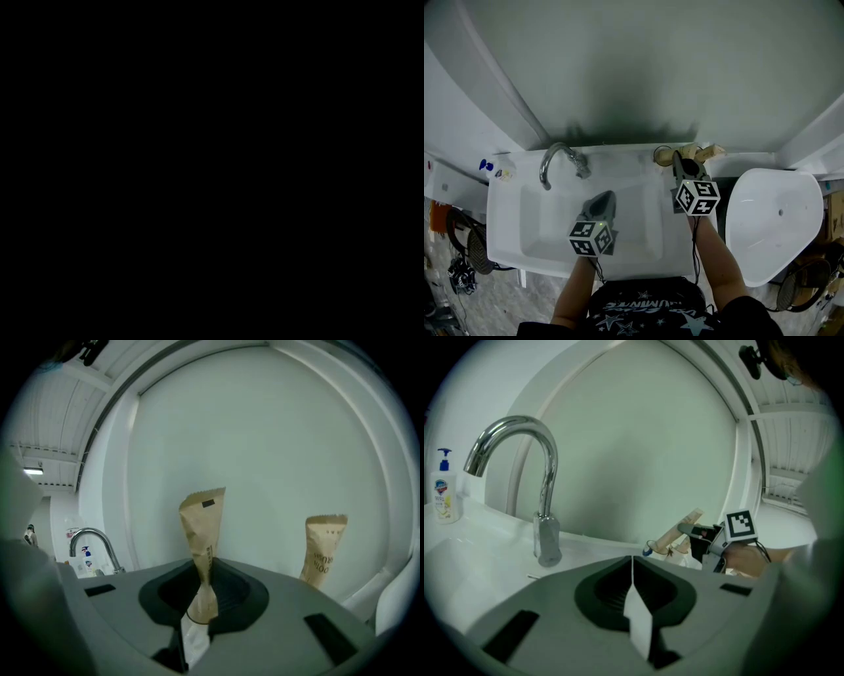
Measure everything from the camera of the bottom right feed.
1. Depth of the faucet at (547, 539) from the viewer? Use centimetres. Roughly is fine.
about 12 centimetres
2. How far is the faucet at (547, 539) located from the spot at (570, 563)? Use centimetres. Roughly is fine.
about 13 centimetres
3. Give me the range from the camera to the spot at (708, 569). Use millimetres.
about 160 millimetres
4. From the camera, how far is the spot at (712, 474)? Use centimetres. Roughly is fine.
about 65 centimetres
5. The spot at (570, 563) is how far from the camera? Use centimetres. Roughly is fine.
about 20 centimetres
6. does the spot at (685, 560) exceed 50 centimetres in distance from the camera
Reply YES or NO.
NO
